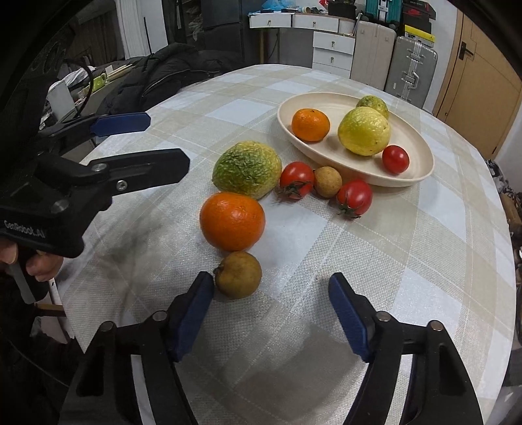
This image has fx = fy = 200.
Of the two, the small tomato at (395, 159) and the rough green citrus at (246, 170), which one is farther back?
the small tomato
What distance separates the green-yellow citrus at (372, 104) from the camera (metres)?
0.201 m
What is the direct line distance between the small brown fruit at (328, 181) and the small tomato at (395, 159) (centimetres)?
8.8 cm
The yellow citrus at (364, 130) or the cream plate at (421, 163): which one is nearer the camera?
the yellow citrus
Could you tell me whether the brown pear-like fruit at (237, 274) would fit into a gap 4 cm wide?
yes
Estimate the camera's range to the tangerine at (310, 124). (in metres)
0.184 m
